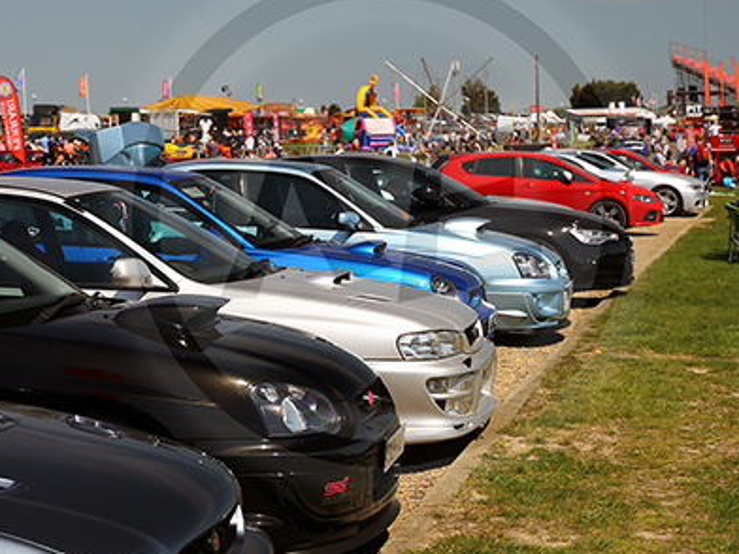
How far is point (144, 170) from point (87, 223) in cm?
201

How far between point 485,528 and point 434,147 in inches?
1799

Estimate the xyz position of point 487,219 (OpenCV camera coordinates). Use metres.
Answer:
(1.28, -0.63, 11.05)

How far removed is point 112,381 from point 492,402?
10.4ft

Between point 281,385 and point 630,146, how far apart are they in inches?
1357

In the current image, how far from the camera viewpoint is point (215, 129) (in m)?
46.9

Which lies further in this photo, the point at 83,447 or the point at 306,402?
the point at 306,402

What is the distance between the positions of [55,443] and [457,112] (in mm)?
30982

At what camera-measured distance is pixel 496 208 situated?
38.4 ft

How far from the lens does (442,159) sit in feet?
64.6

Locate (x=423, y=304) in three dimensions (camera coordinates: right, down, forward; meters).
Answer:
(0.34, 0.17, 6.46)

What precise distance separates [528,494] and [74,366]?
2.67m

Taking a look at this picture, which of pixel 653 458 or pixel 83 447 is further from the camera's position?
pixel 653 458

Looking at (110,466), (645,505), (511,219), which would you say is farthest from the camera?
(511,219)

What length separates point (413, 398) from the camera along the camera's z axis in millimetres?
6006

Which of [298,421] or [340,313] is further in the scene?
[340,313]

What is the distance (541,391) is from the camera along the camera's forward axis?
814 centimetres

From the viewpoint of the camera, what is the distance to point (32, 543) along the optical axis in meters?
2.65

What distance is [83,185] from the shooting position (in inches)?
257

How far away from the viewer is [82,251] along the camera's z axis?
20.2ft

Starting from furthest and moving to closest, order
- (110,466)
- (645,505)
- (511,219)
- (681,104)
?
1. (681,104)
2. (511,219)
3. (645,505)
4. (110,466)

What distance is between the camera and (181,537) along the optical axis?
9.81ft

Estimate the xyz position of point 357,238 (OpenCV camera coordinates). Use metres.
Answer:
(-0.10, -0.33, 8.67)
